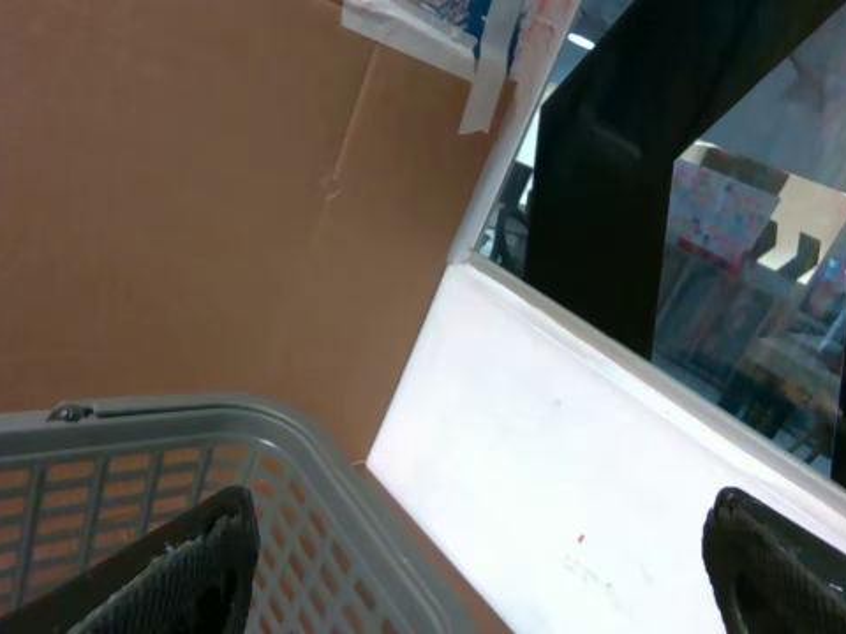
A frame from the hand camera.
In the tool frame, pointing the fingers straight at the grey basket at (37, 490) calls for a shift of 28.7 cm to the left and 19.2 cm down.
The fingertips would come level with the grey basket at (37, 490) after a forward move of 21.1 cm.
